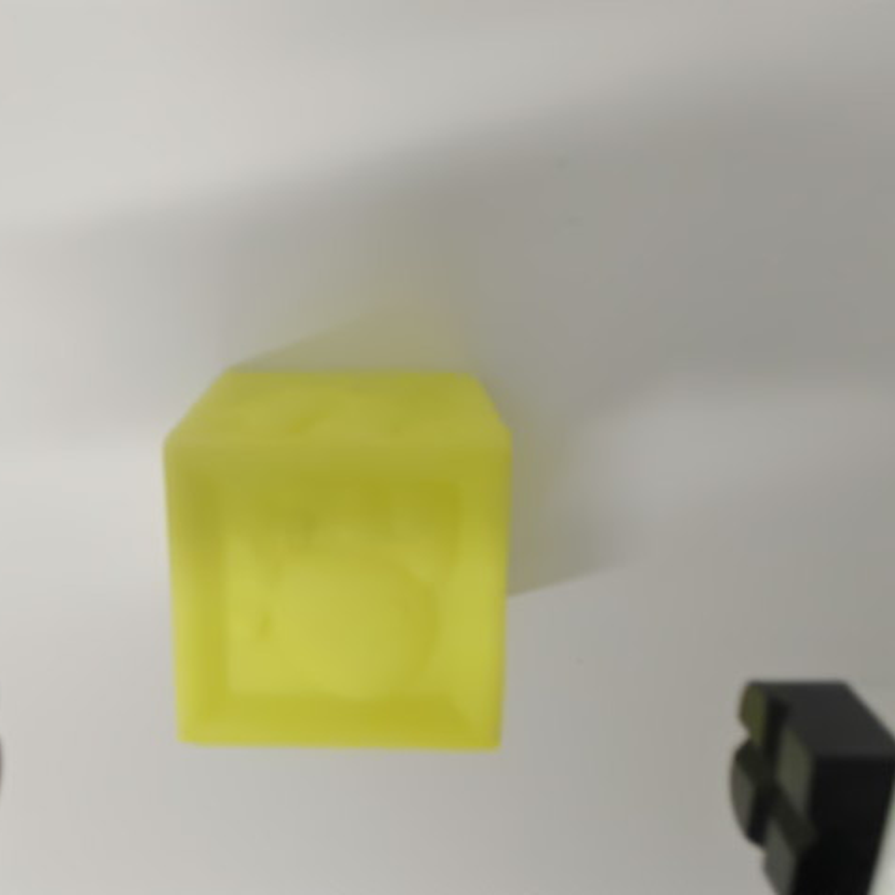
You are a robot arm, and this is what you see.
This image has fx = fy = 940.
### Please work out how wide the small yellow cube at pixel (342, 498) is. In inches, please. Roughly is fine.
2 in

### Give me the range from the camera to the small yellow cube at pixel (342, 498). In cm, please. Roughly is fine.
15 cm

